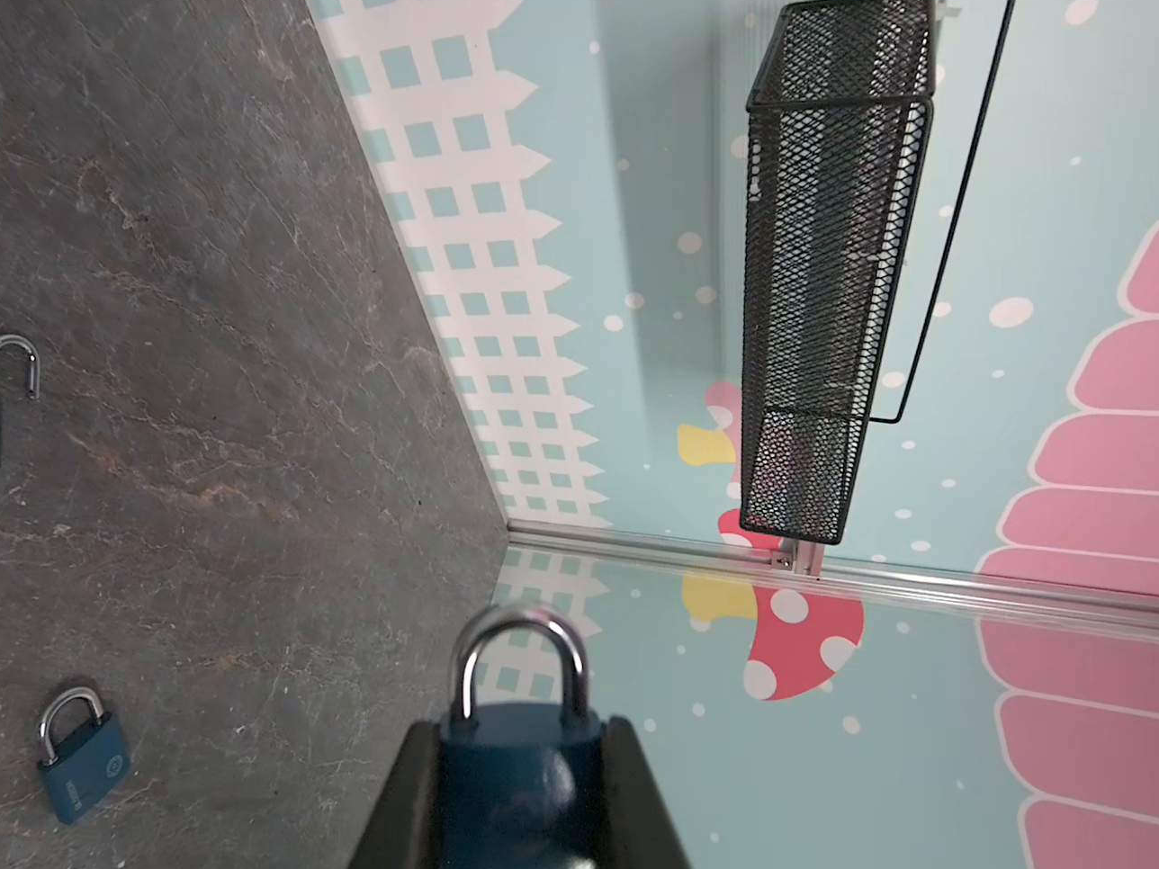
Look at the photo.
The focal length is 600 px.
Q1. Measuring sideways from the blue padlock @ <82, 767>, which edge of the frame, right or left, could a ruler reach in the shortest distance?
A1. Left.

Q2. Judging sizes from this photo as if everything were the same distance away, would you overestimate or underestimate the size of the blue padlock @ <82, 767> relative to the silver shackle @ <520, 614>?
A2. Underestimate.

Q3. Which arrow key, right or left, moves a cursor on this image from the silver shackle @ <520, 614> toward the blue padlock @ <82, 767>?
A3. Left.

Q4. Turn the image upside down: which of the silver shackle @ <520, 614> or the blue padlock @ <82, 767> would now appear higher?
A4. The blue padlock.

